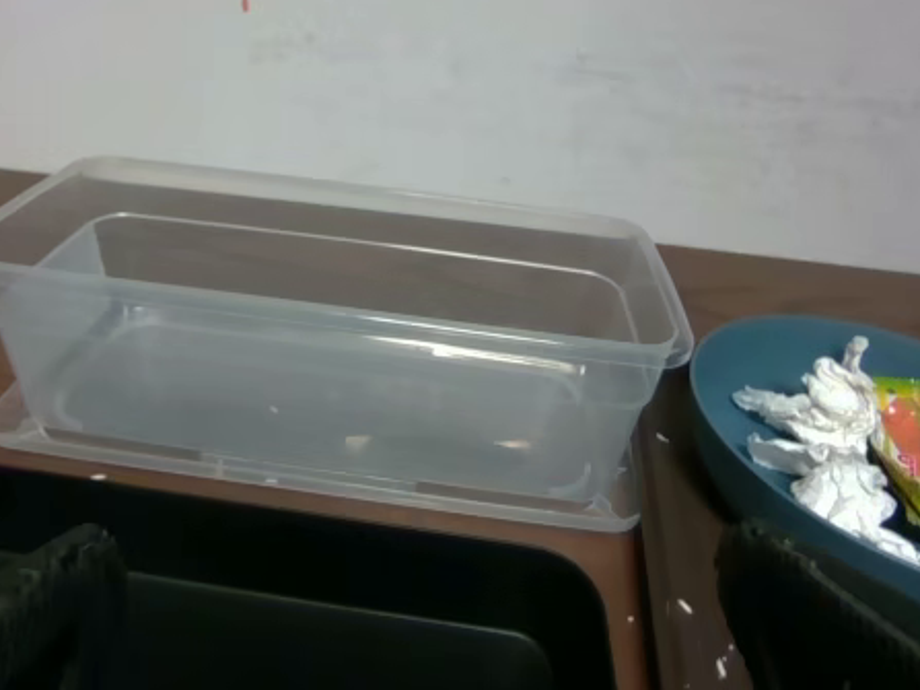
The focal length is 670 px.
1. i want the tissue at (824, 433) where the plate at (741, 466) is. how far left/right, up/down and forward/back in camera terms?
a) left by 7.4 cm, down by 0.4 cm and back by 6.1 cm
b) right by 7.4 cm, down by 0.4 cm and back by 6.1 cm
a
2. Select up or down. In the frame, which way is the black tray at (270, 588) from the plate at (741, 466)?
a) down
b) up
a
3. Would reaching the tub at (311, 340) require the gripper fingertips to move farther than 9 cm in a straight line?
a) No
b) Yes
b
